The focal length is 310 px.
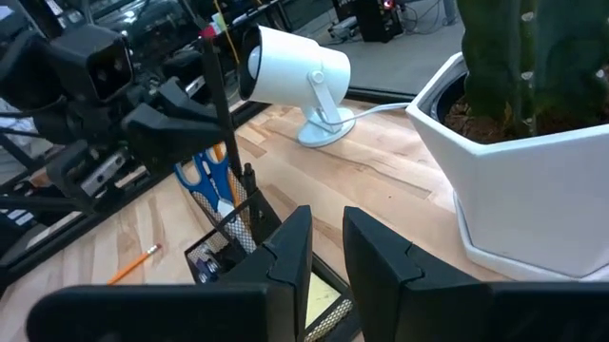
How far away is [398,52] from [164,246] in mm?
3014

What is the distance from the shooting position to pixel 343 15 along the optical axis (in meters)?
4.107

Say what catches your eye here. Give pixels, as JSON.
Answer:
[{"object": "blue-handled scissors", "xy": [206, 175]}, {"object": "organizer", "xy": [233, 249]}]

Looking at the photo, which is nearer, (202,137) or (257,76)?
(202,137)

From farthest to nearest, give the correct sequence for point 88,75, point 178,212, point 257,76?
point 178,212 > point 257,76 > point 88,75

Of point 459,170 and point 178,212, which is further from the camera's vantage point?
point 178,212

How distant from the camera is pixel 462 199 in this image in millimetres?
206

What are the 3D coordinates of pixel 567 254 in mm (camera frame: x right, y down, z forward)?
(159, 52, 184)

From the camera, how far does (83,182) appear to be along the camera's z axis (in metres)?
0.220

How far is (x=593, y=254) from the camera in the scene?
0.578 ft

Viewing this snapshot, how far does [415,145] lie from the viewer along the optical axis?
40.1cm

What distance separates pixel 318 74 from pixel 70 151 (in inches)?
12.25

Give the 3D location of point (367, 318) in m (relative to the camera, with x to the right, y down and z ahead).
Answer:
(0.017, 0.040, 0.082)

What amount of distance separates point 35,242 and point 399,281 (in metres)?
0.844

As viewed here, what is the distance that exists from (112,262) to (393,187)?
0.454 m

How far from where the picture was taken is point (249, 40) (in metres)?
0.461

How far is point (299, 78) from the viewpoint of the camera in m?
0.433

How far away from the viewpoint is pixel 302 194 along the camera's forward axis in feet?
1.393
